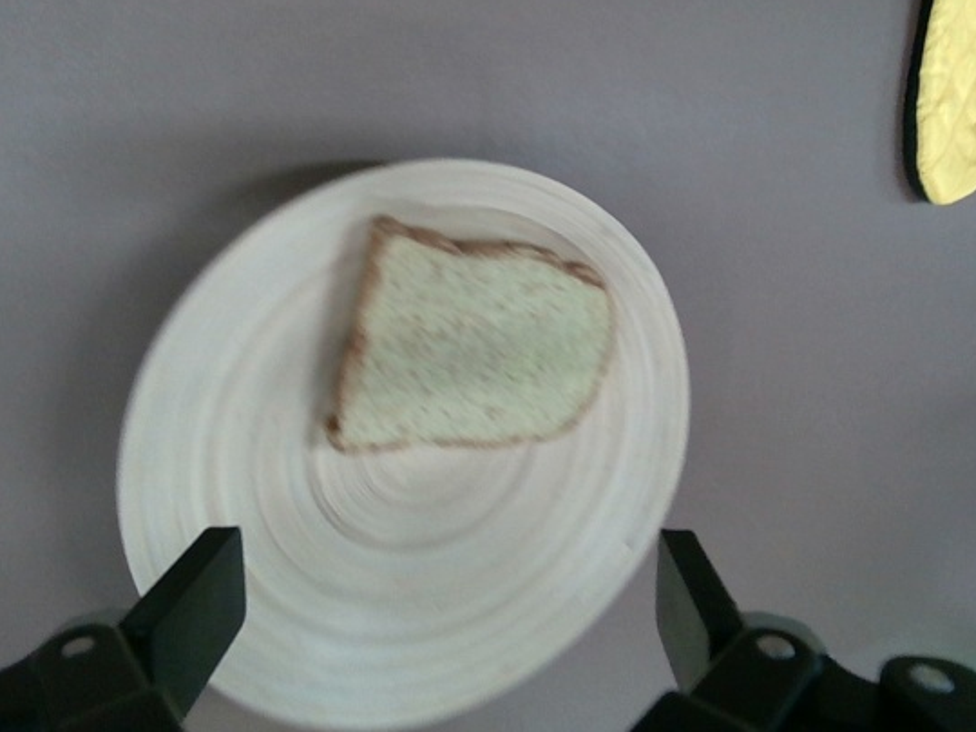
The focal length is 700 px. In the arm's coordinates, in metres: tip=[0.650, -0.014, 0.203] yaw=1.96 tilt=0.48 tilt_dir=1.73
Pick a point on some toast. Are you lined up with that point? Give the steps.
Toast: pixel (471, 343)
Where the gripper would land: (288, 370)
Error right in the picture ≈ 0.086 m
Error up in the picture ≈ 0.007 m
Picture right, in the arm's axes = (cos(yaw), sin(yaw)) = (cos(1.96), sin(1.96)) = (-0.379, 0.925)
Picture up, in the arm's axes = (-sin(yaw), cos(yaw)) = (-0.925, -0.379)
Move = error right · picture right + error up · picture up = 0.086 · (-0.379, 0.925) + 0.007 · (-0.925, -0.379) = (-0.039, 0.077) m
Target = tip + move = (0.650, -0.014) + (-0.039, 0.077) = (0.611, 0.063) m
Distance to move = √((-0.039)² + 0.077²) = 0.086 m
Lined up (within 0.02 m)? 0.086 ≥ 0.02, so no
